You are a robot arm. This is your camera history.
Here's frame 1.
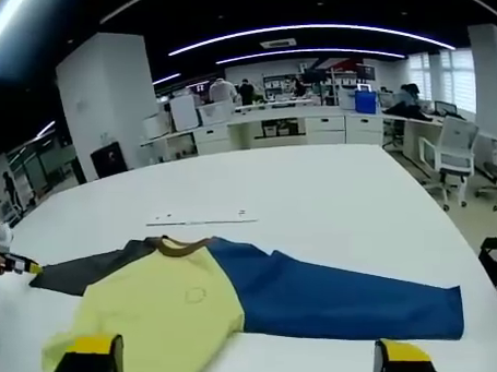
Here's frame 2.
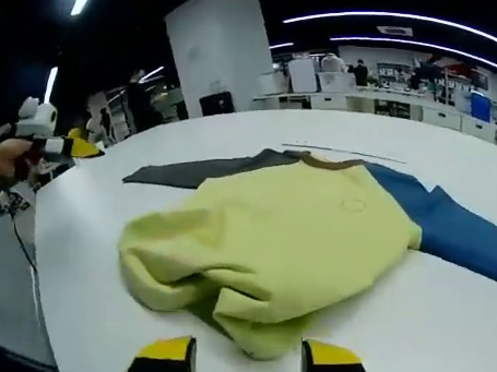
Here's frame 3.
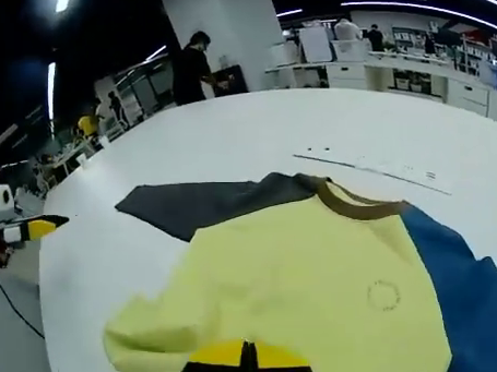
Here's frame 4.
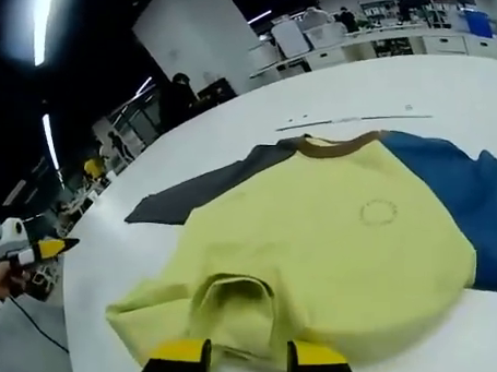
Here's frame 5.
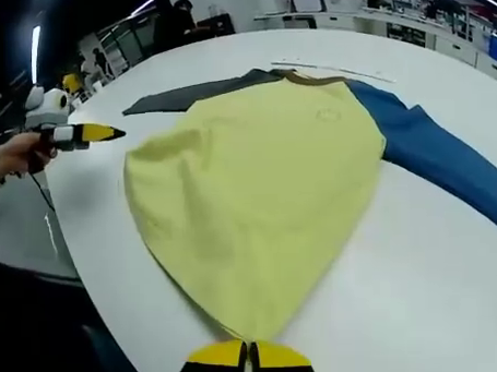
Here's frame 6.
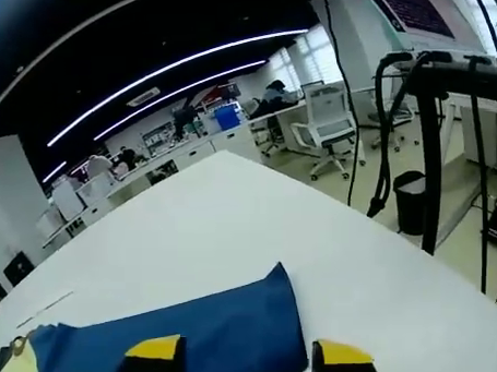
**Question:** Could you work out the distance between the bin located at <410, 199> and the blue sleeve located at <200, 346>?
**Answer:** 1219 mm

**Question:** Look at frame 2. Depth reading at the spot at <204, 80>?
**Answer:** 2859 mm

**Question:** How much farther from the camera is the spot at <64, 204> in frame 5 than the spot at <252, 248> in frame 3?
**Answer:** 81 mm

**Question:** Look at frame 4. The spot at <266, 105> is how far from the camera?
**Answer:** 686 mm

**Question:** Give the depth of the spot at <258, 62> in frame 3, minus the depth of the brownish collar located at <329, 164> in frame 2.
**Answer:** 2195 mm

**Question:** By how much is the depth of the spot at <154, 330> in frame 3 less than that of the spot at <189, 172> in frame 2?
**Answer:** 316 mm

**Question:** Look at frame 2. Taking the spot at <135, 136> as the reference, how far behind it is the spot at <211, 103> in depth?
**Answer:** 1179 mm

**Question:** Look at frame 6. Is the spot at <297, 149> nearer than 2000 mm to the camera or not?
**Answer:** no

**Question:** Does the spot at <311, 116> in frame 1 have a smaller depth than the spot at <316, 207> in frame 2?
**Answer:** no

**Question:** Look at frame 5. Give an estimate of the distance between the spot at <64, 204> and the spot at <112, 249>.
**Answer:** 232 mm

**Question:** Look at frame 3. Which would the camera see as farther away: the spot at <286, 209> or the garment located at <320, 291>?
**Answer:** the spot at <286, 209>

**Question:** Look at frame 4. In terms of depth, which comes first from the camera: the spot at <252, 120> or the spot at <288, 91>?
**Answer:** the spot at <252, 120>

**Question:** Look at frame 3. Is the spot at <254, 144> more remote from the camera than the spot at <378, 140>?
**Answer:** yes

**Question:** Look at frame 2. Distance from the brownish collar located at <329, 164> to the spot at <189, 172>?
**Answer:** 275 mm

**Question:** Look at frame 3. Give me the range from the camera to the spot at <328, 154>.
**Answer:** 406 mm

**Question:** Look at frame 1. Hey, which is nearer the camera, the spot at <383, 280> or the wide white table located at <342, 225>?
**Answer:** the spot at <383, 280>

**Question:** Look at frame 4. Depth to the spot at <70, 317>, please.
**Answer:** 305 mm

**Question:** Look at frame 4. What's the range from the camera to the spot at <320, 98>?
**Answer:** 513 mm

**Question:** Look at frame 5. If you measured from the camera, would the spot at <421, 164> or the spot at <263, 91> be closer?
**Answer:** the spot at <421, 164>

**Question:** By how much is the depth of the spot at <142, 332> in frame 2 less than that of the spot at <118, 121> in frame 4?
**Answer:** 4537 mm

